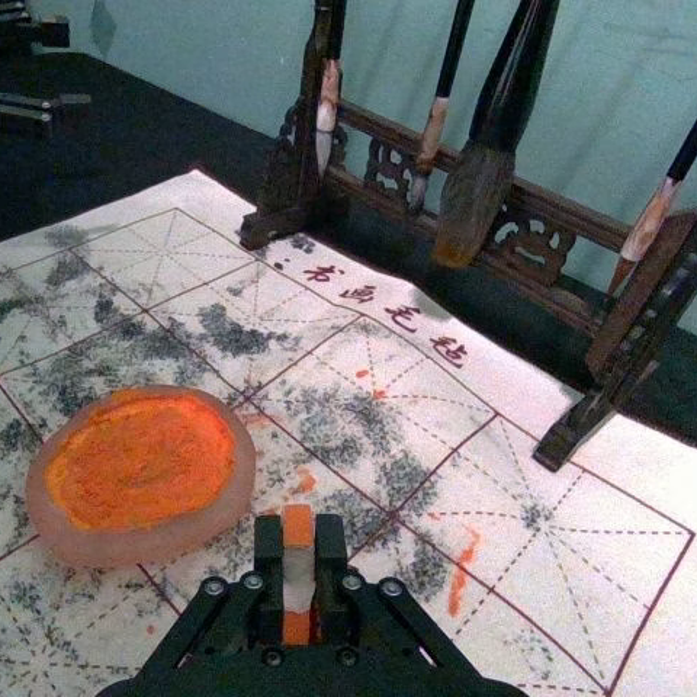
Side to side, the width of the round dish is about 102 mm.
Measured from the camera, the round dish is 235 mm away.
